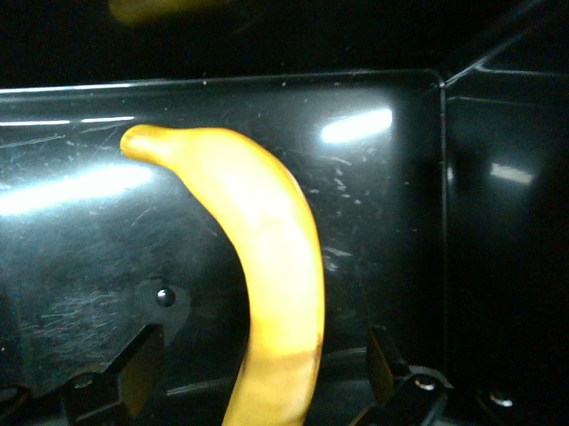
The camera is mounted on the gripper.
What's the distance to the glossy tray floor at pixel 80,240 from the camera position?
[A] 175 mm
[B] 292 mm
[A]
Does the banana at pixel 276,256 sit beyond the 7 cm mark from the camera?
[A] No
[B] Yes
[B]
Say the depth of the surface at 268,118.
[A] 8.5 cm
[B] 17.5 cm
[B]
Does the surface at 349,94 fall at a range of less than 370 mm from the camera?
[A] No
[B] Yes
[B]
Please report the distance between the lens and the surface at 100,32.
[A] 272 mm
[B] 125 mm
[B]
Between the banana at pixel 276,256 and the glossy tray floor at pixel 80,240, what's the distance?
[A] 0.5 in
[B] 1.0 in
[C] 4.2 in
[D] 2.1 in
[C]
